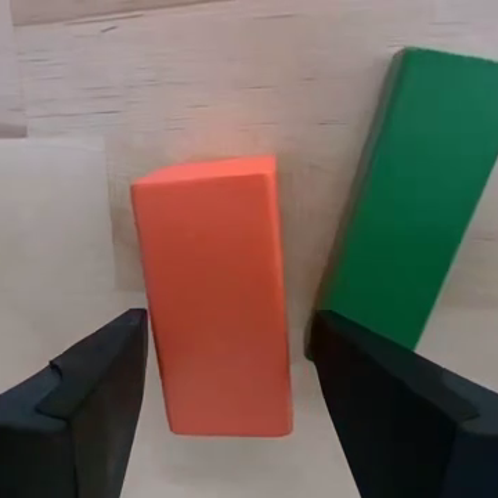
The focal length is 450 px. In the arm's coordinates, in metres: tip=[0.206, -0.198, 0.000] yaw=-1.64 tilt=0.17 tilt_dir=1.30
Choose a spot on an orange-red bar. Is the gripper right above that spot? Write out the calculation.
Orange-red bar: at (216, 289)
Going straight down, the gripper lands at: (239, 331)
Gap right in the picture: about -0.003 m
Gap up in the picture: about 0.018 m
Picture right, in the arm's axes = (cos(yaw), sin(yaw)) = (cos(-1.64), sin(-1.64)) = (-0.069, -0.998)
Picture up, in the arm's axes = (-sin(yaw), cos(yaw)) = (0.998, -0.069)
Move = gap right * picture right + gap up * picture up = -0.003 * (-0.069, -0.998) + 0.018 * (0.998, -0.069) = (0.018, 0.002) m
Goal = tip + move = (0.206, -0.198) + (0.018, 0.002) = (0.224, -0.196) m
Length of the move = sqrt(0.018^2 + 0.002^2) = 0.018 m
Lined up (within 0.02 m)? 0.018 < 0.02, so yes
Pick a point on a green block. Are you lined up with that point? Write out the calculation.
Green block: at (432, 194)
Going straight down, the gripper lands at: (239, 331)
Gap right in the picture: about 0.041 m
Gap up in the picture: about 0.034 m
Picture right, in the arm's axes = (cos(yaw), sin(yaw)) = (cos(-1.64), sin(-1.64)) = (-0.069, -0.998)
Picture up, in the arm's axes = (-sin(yaw), cos(yaw)) = (0.998, -0.069)
Move = gap right * picture right + gap up * picture up = 0.041 * (-0.069, -0.998) + 0.034 * (0.998, -0.069) = (0.031, -0.043) m
Goal = tip + move = (0.206, -0.198) + (0.031, -0.043) = (0.237, -0.241) m
Length of the move = sqrt(0.031^2 + (-0.043)^2) = 0.053 m
Lined up (within 0.02 m)? 0.053 >= 0.02, so no
